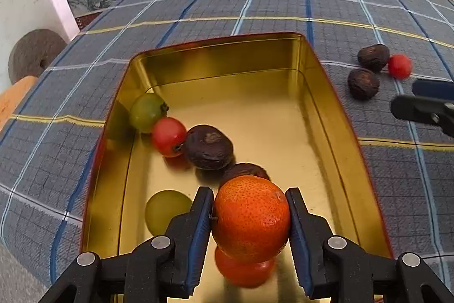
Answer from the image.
Q1. Treating the picture as a map oriented with south at the top, which is further south: the green fruit at (x=164, y=205) or the red tomato at (x=169, y=132)?
A1. The red tomato.

Q2. Reading the image from its top edge downward, does the red tomato at (x=169, y=132) come before the green fruit at (x=164, y=205)?
A2. Yes.

